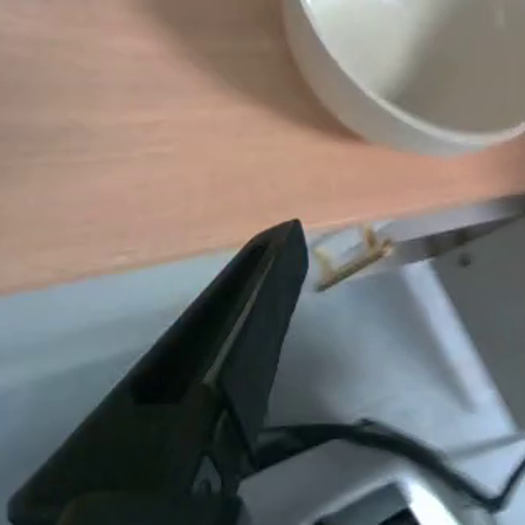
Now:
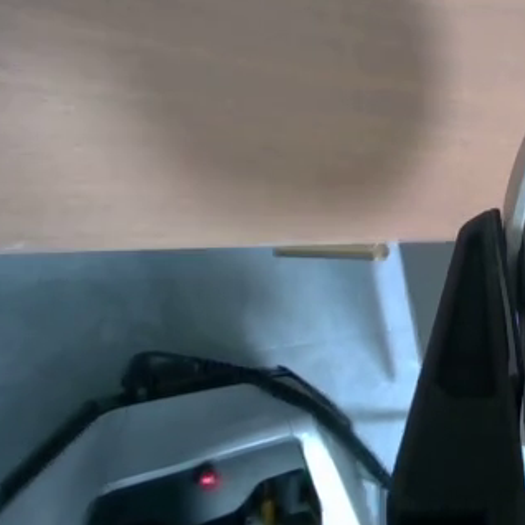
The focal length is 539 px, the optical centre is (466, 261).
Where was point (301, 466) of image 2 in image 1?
[405, 506]
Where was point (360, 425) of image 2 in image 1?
[455, 459]
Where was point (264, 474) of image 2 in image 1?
[375, 520]
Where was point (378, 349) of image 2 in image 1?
[449, 386]
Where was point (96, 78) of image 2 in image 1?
[143, 146]
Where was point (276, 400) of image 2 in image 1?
[366, 448]
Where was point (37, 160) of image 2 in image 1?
[120, 203]
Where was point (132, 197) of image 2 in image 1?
[183, 215]
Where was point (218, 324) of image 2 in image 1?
[301, 399]
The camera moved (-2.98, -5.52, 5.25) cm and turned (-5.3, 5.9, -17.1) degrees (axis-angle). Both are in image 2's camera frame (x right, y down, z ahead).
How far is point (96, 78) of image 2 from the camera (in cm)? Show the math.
In image 1: (143, 146)
Lens distortion: small
Without the rotation = (143, 146) rotated by (5.3, -5.9, 17.1) degrees = (113, -26)
Disparity in y = -26 - 78 = -104 px
Pixels from centre = -26 - 261 = -287 px
Depth = (focal length * move down - pixels from centre * move ahead) / disparity = (539 * (-5.52) - (-287) * 5.25) / (-104) = (-2975.28 - (-1506.75)) / (-104) = -1468.53 / (-104) = 14.1 cm
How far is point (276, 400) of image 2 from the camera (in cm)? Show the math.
In image 1: (366, 448)
Lens distortion: small
Without the rotation = (366, 448) rotated by (5.3, -5.9, 17.1) degrees = (267, 353)
Disparity in y = 353 - 400 = -47 px
Pixels from centre = 353 - 261 = 92 px
Depth = (focal length * move down - pixels from centre * move ahead) / disparity = (539 * (-5.52) - 92 * 5.25) / (-47) = (-2975.28 - 483) / (-47) = -3458.28 / (-47) = 73.6 cm
